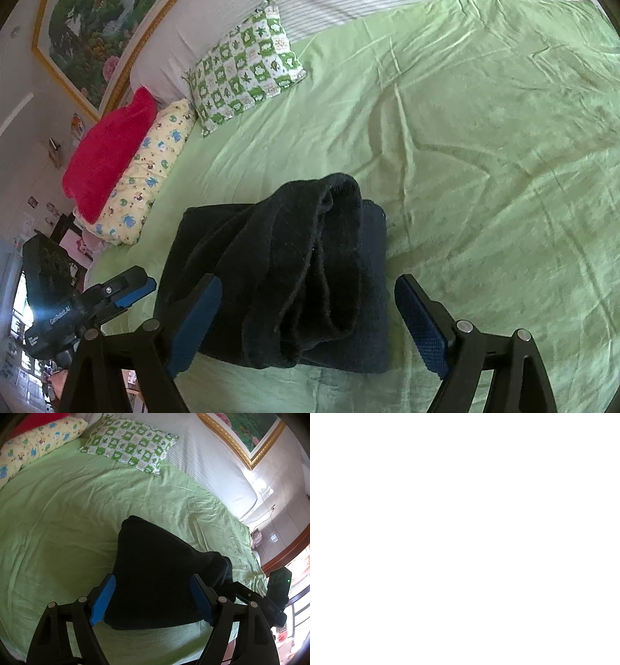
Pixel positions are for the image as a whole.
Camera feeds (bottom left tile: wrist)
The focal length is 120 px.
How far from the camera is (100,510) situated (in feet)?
0.743

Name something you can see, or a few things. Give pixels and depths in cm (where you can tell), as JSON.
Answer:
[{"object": "yellow patterned pillow", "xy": [39, 441]}, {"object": "framed painting", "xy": [246, 434]}, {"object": "black pants", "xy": [155, 571]}, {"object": "green bed sheet", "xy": [67, 529], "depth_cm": 16.9}, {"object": "green checked pillow", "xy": [129, 445], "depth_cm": 33.2}]

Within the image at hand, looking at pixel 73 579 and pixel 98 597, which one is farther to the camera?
pixel 73 579

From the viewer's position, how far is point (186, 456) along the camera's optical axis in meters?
0.451

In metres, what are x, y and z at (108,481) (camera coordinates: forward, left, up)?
(0.285, 0.123, 0.172)

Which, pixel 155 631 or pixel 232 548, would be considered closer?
pixel 155 631

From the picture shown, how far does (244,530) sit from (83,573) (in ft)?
3.146

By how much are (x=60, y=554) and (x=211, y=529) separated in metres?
0.485

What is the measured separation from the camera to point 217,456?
0.451 meters

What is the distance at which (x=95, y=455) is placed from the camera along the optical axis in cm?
32.3

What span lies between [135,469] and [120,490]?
0.177 m

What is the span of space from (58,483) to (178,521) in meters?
0.363

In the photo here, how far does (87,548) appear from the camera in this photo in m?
0.174

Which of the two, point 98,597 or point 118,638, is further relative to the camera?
point 118,638

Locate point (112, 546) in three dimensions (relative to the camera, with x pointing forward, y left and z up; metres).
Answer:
(0.201, 0.070, -0.005)

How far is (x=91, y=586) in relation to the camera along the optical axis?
146 millimetres

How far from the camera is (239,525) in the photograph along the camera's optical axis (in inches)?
26.80

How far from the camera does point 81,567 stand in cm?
15.3
